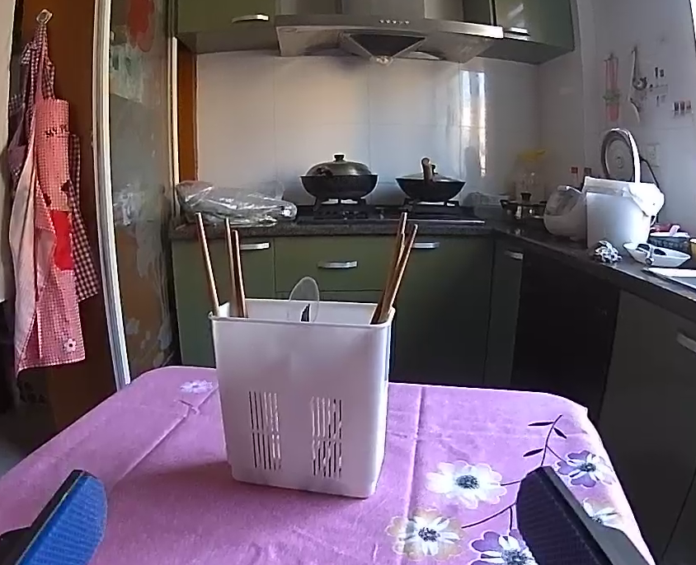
Which is nearer to us in this shot, point [155, 394] or point [342, 30]? point [155, 394]
Which is nearer to us in this shot, point [596, 531] or point [35, 429]? point [596, 531]
Which is nearer to us in this shot, point [97, 150] or point [273, 30]? point [97, 150]
